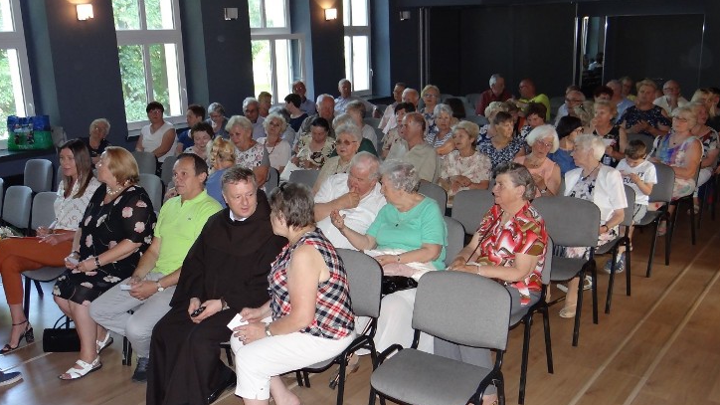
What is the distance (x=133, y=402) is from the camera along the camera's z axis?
403 cm

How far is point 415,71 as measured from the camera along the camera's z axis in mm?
13651

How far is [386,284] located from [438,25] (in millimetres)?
10613

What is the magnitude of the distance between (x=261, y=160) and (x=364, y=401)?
3075 millimetres

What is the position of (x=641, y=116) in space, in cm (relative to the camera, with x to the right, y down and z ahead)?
(312, -95, 773)

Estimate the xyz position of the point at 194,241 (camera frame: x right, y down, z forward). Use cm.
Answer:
(-98, 23, 416)

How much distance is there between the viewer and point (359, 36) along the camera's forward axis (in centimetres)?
1312

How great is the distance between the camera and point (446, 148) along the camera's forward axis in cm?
613

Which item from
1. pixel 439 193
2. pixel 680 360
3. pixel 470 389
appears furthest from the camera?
pixel 439 193

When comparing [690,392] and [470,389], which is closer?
[470,389]

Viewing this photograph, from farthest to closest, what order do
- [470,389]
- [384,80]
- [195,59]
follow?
1. [384,80]
2. [195,59]
3. [470,389]

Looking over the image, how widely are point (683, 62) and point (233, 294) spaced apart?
10.9 metres

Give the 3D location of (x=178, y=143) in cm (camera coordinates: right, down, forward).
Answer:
(-210, -68, 810)

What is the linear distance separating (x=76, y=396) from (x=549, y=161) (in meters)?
3.63

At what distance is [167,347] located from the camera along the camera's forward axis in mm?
3653

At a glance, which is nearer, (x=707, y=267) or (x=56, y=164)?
(x=707, y=267)

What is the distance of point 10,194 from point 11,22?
11.4 ft

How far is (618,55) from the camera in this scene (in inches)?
494

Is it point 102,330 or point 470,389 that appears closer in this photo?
point 470,389

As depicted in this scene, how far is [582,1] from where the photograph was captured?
12.4 meters

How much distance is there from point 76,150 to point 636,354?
392cm

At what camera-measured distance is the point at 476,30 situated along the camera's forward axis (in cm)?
1389

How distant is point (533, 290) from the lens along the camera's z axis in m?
3.87
